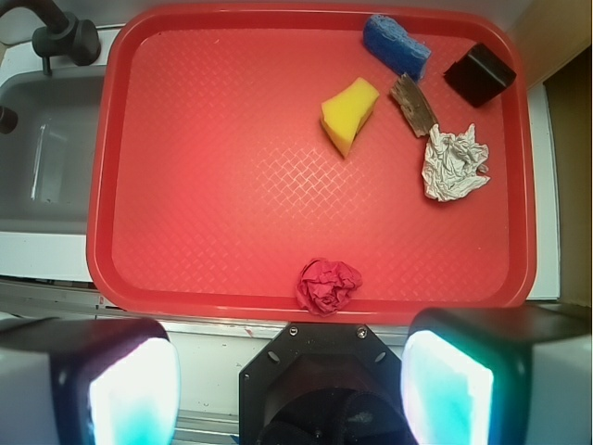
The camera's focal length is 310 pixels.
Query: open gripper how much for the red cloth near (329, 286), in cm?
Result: 4.8 cm.
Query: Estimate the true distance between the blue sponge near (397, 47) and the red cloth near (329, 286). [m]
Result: 0.236 m.
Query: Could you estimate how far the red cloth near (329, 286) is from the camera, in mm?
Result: 263 mm.
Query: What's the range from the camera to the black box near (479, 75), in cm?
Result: 26.7 cm.
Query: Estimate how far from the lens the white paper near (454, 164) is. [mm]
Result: 276 mm.
